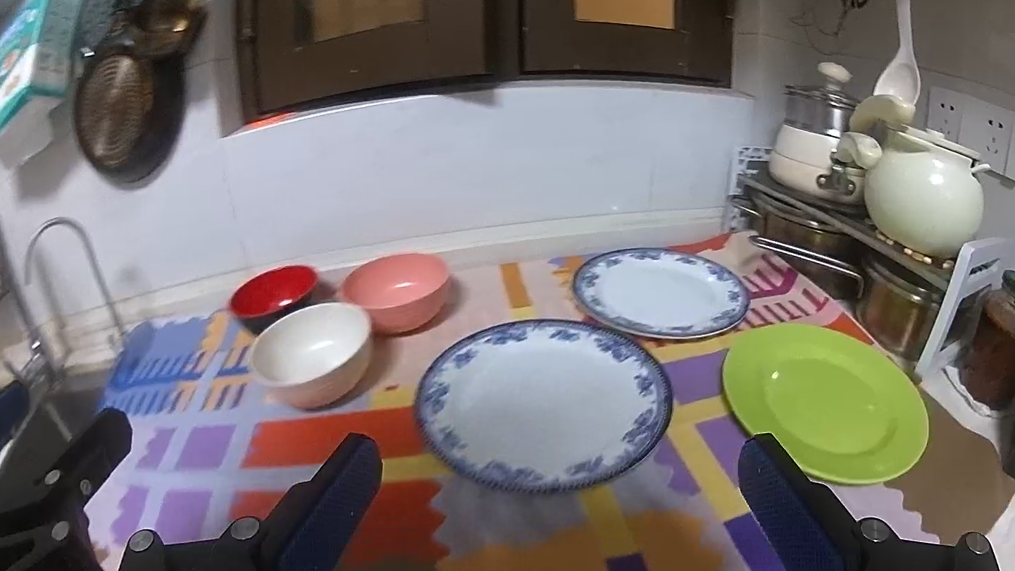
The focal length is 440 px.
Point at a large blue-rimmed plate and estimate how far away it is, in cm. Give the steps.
Position in the image: (524, 405)
Edge pixels: (414, 406), (671, 406)
Span in the image = 671 - 414 = 257 px
Actual span ≈ 21.5 cm
Distance from the camera = focal length * actual span / span in the image = 440 * 21.5 / 257 = 36.8 cm
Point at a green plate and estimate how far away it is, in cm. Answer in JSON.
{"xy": [841, 408], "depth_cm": 33.8}
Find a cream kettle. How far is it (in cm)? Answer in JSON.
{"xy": [923, 195], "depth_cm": 30.8}
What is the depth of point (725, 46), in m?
0.584
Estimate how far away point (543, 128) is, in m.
0.523
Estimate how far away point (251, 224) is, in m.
0.463
